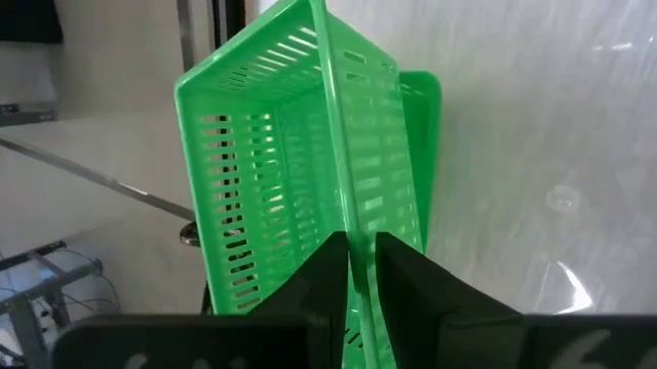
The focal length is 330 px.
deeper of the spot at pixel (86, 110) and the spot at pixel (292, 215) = the spot at pixel (86, 110)
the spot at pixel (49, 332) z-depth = 2783 mm
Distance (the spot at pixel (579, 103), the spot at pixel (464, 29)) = 73 mm
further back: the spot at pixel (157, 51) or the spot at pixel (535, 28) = the spot at pixel (157, 51)
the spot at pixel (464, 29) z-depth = 188 mm
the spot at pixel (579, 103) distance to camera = 172 mm
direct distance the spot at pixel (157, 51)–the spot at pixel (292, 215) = 1774 mm
